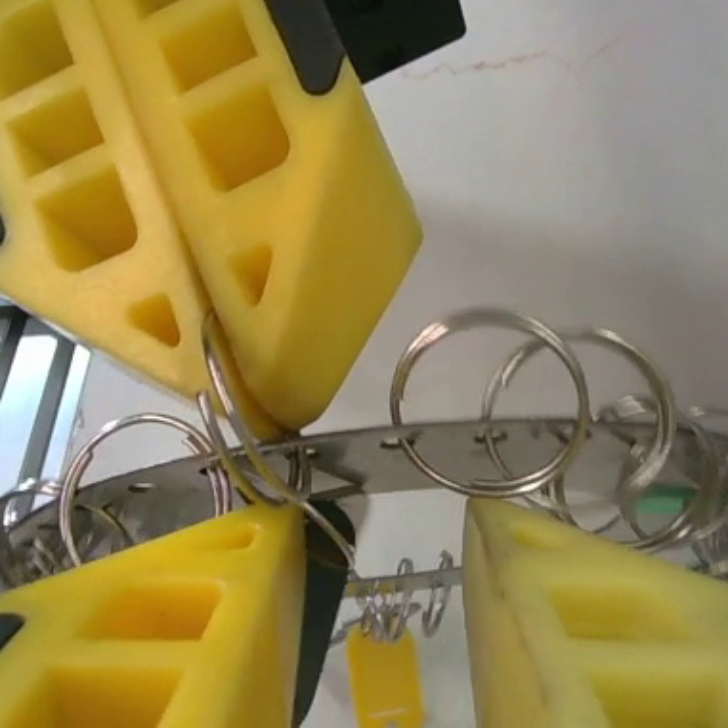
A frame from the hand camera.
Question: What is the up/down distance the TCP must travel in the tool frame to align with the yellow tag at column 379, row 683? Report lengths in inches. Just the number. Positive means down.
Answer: +6.4

